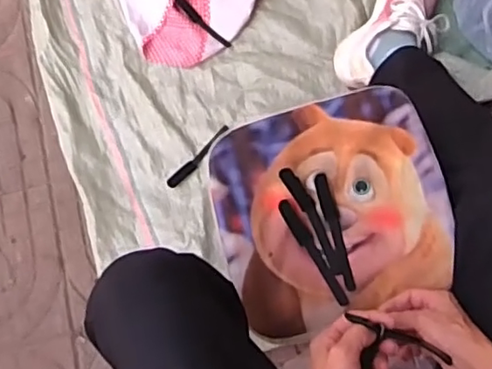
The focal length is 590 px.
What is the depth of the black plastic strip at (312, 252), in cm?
66.3
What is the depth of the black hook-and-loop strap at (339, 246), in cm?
67.1
